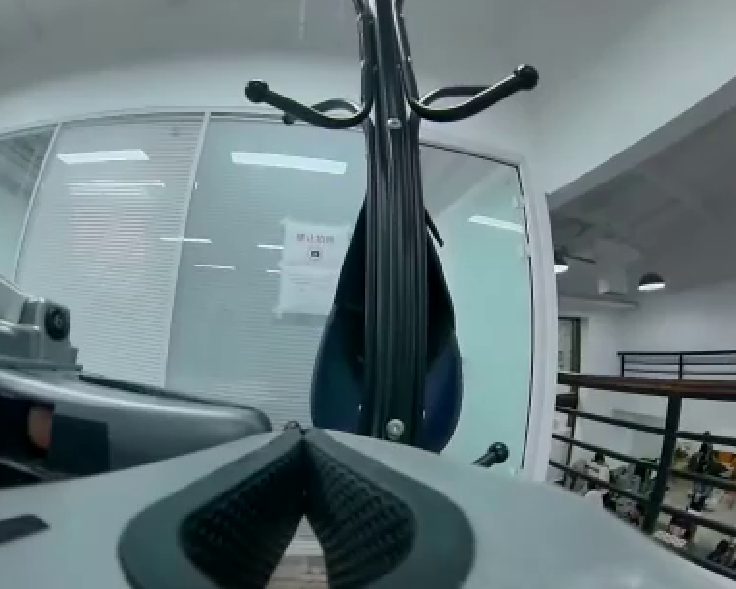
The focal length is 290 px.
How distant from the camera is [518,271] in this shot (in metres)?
1.865

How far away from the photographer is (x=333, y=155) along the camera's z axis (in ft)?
4.805

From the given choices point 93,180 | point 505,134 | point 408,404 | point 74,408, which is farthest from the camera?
point 505,134

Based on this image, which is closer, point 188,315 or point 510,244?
point 188,315

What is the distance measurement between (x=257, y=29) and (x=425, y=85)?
1.180 meters

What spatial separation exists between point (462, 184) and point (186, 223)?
1.789 meters

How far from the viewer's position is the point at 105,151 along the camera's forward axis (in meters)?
1.107

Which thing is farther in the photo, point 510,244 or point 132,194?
point 510,244

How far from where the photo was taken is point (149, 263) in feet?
3.729

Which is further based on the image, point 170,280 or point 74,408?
point 170,280

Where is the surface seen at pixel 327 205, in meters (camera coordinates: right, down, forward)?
(-0.197, -0.453, 1.425)

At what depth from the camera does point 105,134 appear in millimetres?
1111

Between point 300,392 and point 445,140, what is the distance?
1677mm

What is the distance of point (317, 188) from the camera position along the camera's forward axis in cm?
142.1

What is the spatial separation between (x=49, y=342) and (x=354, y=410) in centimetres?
24.0

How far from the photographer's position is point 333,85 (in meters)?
1.485

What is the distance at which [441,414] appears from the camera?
0.248 m

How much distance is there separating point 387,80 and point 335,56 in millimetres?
1835

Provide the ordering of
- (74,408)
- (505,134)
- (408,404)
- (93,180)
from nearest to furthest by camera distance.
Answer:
(74,408) → (408,404) → (93,180) → (505,134)

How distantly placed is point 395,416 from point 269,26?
7.712ft

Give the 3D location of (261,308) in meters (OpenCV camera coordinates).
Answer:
(-0.488, 0.065, 1.278)

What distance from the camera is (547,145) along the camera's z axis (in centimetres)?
182.9

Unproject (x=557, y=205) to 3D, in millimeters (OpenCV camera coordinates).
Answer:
(1372, -612, 1929)
